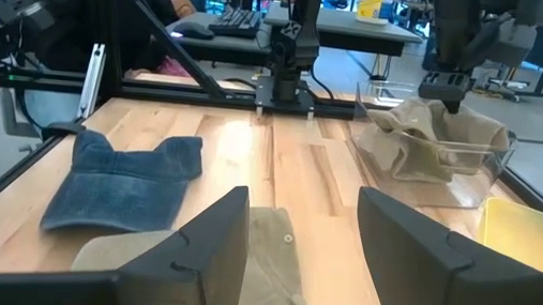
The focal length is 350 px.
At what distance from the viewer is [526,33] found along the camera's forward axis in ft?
1.312

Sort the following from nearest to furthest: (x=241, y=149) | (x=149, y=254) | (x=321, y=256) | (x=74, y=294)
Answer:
(x=74, y=294) < (x=149, y=254) < (x=321, y=256) < (x=241, y=149)

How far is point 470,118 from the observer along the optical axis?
463 millimetres

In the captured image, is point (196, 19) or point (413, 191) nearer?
point (413, 191)

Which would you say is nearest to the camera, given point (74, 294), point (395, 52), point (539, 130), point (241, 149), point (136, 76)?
point (74, 294)

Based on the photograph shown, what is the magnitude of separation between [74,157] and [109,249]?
6.82 inches

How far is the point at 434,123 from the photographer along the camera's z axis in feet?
1.568

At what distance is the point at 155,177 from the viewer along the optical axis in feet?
1.442

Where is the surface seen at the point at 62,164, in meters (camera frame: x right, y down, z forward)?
(-0.290, 0.016, 0.485)

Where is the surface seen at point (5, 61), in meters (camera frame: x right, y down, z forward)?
(-0.547, -0.188, 0.712)

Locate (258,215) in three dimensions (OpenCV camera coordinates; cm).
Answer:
(-1.3, 6.7, 37.1)

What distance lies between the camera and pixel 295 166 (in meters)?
0.550

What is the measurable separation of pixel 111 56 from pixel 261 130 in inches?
12.82

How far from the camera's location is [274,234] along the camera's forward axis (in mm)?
366

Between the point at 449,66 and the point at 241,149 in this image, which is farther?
the point at 241,149

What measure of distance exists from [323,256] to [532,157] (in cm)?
304.5

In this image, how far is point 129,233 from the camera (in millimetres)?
356

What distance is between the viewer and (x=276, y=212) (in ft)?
1.268

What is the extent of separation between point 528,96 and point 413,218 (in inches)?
202.71

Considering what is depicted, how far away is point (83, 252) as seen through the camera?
0.309 metres

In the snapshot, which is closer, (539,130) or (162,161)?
(162,161)

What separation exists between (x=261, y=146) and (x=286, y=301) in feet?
1.009

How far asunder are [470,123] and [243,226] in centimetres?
46.7
